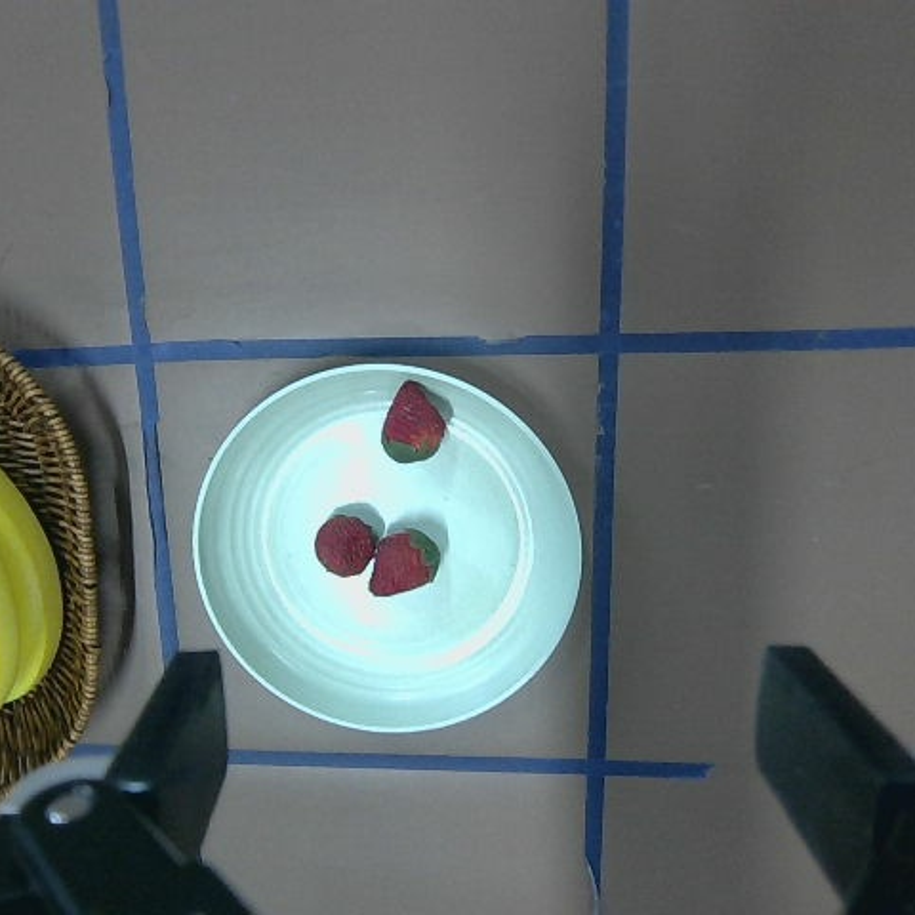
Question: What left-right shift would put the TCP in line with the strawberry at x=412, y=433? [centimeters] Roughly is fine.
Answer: Left 2 cm.

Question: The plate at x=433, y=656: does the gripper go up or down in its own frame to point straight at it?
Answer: Down.

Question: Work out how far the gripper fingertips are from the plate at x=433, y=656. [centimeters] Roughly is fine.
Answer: 32 cm.

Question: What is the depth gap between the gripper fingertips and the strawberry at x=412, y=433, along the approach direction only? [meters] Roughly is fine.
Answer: 0.27 m.

